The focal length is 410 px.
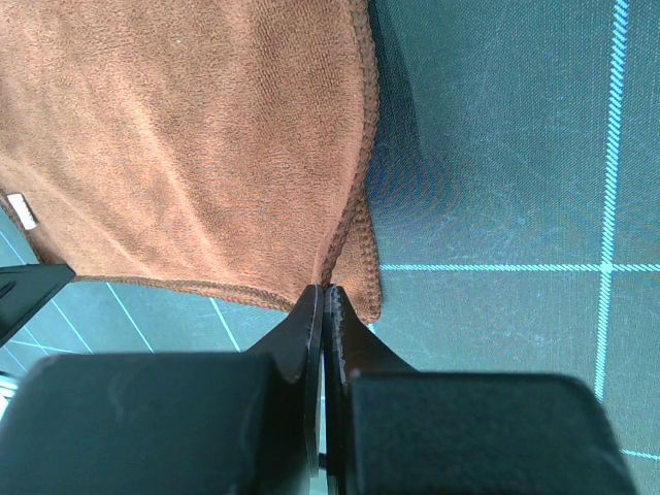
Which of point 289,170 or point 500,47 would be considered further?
point 289,170

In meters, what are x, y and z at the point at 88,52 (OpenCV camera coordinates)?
(-0.111, -0.089, 0.181)

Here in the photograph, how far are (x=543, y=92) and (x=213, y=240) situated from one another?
0.527ft

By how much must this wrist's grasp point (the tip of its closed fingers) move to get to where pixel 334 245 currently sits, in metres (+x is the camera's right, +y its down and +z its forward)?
(0.004, -0.018, 0.019)

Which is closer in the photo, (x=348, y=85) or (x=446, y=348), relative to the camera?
(x=348, y=85)

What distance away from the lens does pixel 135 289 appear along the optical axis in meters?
0.296

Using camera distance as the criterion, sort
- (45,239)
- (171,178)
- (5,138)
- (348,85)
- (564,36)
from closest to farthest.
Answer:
(564,36) < (348,85) < (171,178) < (5,138) < (45,239)

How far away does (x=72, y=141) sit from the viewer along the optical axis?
219 mm

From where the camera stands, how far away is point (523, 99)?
13.0cm

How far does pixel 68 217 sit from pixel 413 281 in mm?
227

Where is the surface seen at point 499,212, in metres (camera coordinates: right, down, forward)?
(0.064, -0.013, 0.153)

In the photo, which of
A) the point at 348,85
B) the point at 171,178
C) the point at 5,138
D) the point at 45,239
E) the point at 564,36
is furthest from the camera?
the point at 45,239

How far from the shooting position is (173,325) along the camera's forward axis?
0.303 metres

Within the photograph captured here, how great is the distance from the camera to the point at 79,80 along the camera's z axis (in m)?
0.193

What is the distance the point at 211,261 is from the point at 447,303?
5.03 inches

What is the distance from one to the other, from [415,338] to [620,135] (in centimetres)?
12.6

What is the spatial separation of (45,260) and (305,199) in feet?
0.810

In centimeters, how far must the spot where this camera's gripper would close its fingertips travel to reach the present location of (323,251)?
3.1

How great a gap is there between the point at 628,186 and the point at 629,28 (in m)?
0.048

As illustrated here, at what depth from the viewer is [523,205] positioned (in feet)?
0.487

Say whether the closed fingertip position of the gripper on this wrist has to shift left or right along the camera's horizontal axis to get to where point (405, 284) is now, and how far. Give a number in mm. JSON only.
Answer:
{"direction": "right", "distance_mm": 38}

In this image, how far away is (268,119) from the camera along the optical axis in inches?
6.33

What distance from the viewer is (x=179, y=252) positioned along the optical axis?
0.235m

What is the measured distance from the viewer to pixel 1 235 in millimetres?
339

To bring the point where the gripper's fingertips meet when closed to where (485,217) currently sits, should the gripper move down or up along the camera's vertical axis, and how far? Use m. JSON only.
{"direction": "up", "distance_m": 0.030}

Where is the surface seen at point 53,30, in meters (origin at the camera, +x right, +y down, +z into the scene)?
(-0.128, -0.099, 0.183)

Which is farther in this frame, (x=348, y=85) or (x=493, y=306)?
(x=493, y=306)
